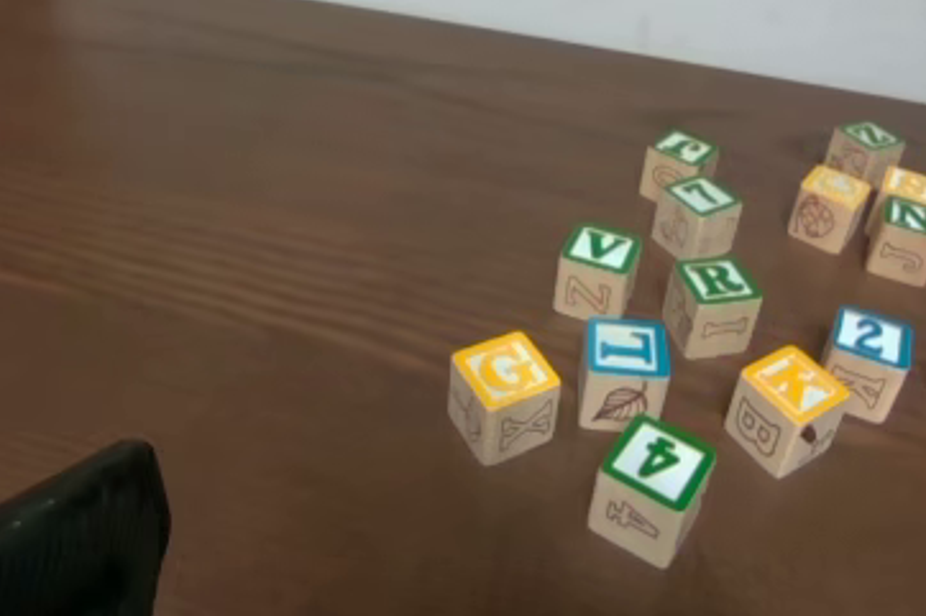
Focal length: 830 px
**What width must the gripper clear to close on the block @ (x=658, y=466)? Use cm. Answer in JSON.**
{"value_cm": 3.2}

